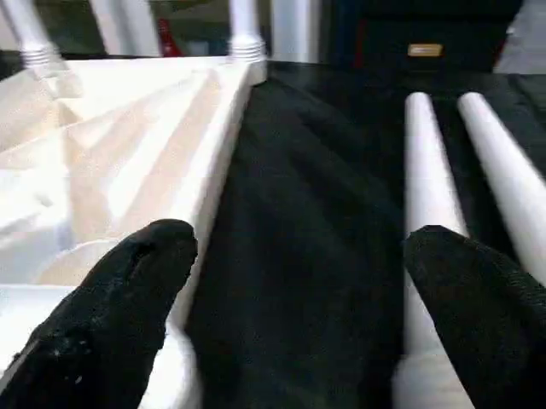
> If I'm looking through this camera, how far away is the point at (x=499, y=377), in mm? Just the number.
62
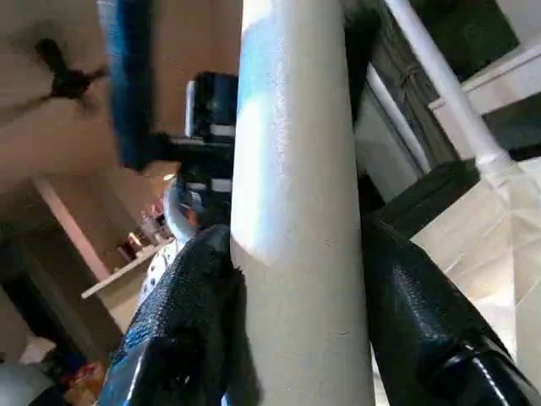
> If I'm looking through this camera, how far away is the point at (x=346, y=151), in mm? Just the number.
97
